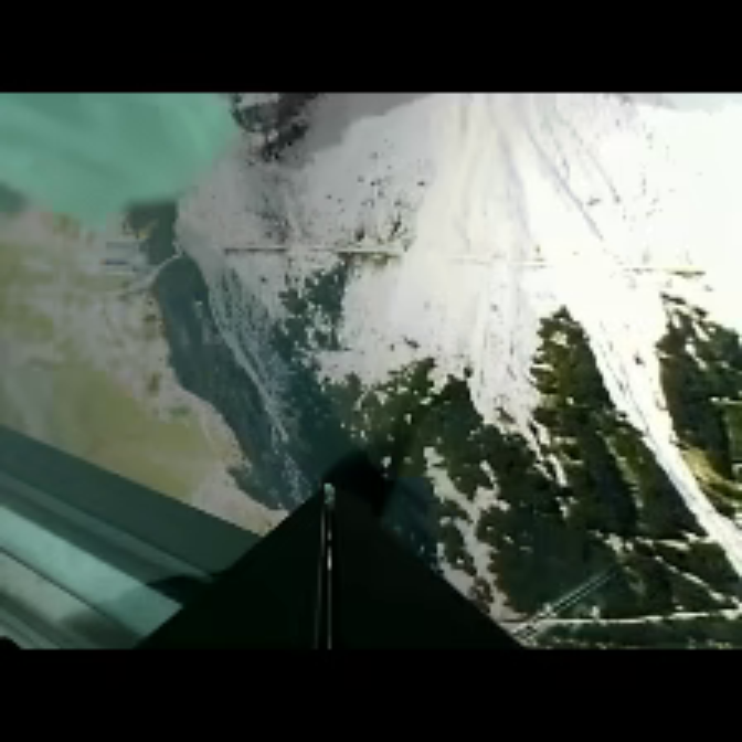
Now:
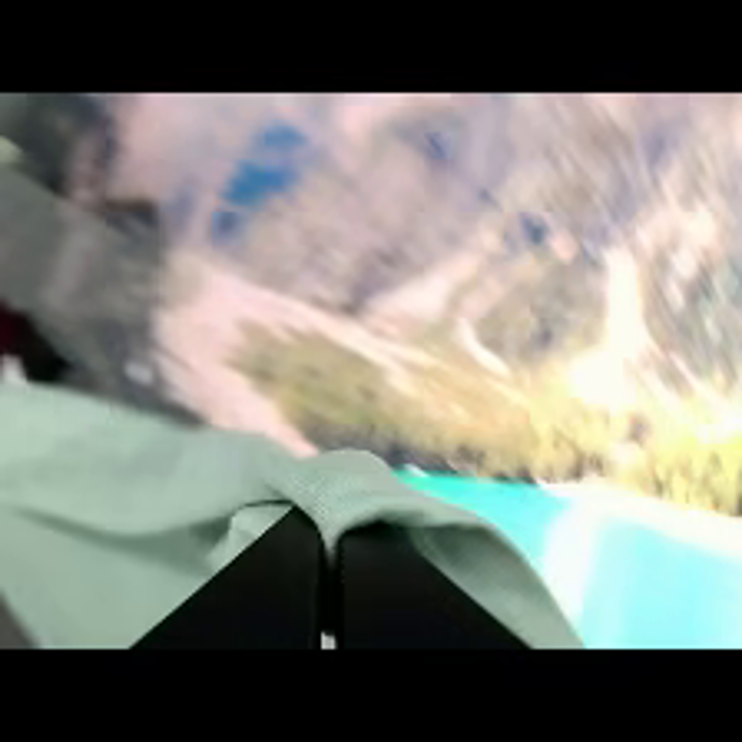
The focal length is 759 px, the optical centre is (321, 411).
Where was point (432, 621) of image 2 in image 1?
on the gripper
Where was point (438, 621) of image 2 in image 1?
on the gripper
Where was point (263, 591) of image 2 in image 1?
on the gripper
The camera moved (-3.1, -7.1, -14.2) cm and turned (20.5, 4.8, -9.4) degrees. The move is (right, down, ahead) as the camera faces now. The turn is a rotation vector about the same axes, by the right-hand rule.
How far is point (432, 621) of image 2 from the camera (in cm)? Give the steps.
Match in image 1: it moves with the camera, so can't triangulate
Depth by eye ≈ 13.1 cm
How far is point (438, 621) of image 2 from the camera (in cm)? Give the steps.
Match in image 1: it moves with the camera, so can't triangulate
Depth by eye ≈ 13.1 cm
